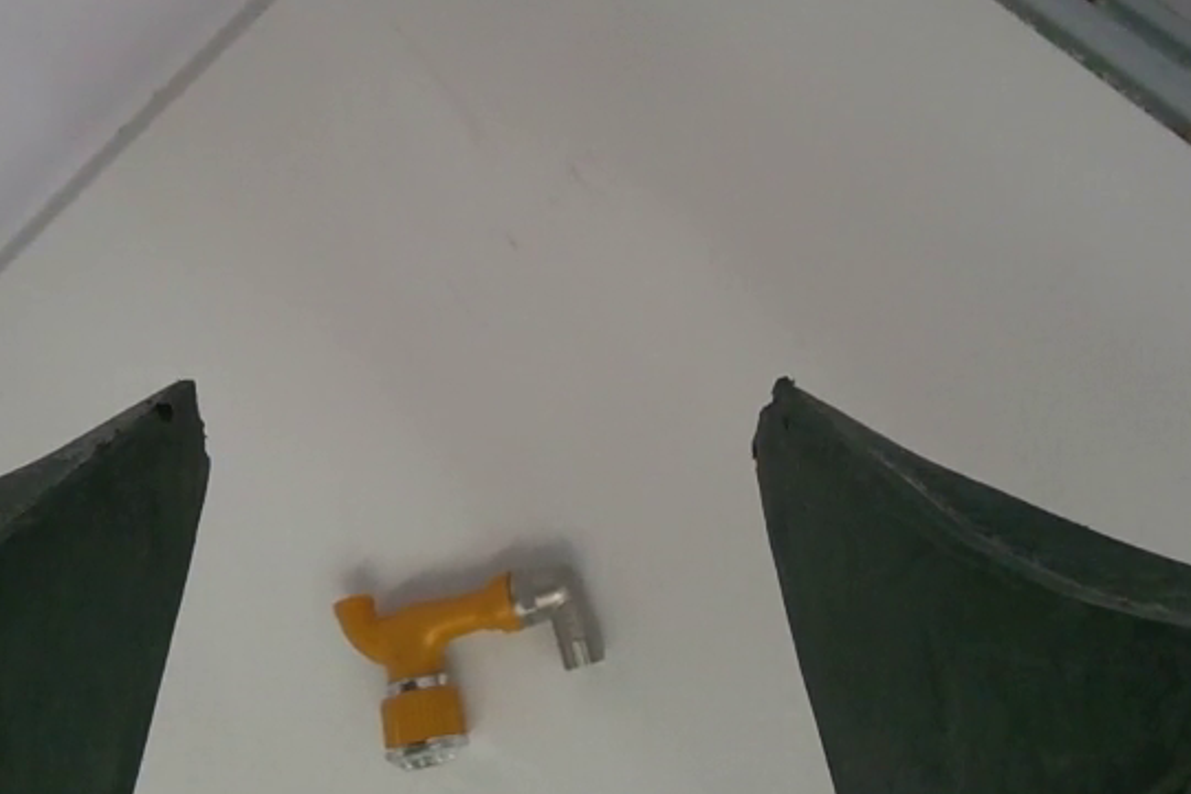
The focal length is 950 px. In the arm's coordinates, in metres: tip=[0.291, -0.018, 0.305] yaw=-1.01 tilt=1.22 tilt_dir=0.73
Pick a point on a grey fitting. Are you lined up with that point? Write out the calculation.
Grey fitting: at (544, 590)
Spot straight below the gripper: (769, 512)
Error right in the image ~ -0.103 m
Error up in the image ~ -0.034 m
Image right, in the arm's axes = (cos(yaw), sin(yaw)) = (cos(-1.01), sin(-1.01)) = (0.532, -0.847)
Image up, in the arm's axes = (-sin(yaw), cos(yaw)) = (0.847, 0.532)
Move = error right * image right + error up * image up = -0.103 * (0.532, -0.847) + (-0.034) * (0.847, 0.532) = (-0.084, 0.069) m
New position = tip + move = (0.291, -0.018) + (-0.084, 0.069) = (0.207, 0.051) m
Length of the move = sqrt((-0.084)**2 + 0.069**2) = 0.109 m
Lined up (within 0.02 m)? 0.109 >= 0.02, so no
